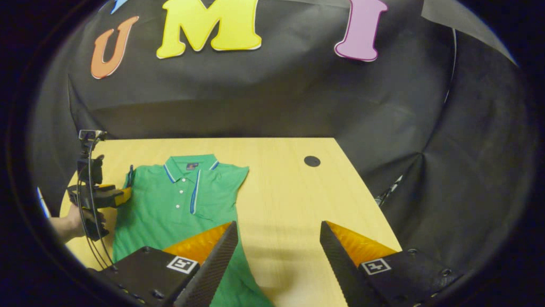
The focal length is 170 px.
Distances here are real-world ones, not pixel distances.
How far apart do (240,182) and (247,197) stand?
2.11 inches

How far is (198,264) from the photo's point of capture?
70 millimetres

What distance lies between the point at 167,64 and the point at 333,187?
668 millimetres

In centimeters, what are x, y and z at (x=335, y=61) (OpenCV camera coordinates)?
(19.2, -32.2, 43.5)

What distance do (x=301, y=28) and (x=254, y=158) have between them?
48.0 centimetres

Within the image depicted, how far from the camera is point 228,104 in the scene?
52.8cm

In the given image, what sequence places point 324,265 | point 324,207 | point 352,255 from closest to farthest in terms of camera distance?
point 352,255 < point 324,265 < point 324,207

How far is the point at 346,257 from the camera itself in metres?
0.081

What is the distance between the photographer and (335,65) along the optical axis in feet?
1.453

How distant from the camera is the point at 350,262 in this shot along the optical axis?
0.074 meters

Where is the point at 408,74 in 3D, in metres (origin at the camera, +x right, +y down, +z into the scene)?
(0.488, -0.323, 0.406)

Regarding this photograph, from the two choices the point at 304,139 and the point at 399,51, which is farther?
the point at 304,139

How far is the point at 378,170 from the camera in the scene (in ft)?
2.221

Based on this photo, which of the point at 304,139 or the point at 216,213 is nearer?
the point at 216,213

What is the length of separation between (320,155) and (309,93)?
24.7 centimetres

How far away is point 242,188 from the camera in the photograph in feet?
1.442

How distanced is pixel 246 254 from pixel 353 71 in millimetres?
643

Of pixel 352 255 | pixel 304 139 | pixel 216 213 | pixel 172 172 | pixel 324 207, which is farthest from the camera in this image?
pixel 304 139

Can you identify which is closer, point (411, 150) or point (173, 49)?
point (173, 49)

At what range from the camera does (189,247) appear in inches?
3.68

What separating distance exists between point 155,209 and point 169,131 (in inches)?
14.38

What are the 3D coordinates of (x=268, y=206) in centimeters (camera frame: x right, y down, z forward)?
(-1.0, 14.6, 39.7)

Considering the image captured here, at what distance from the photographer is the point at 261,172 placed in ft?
1.634
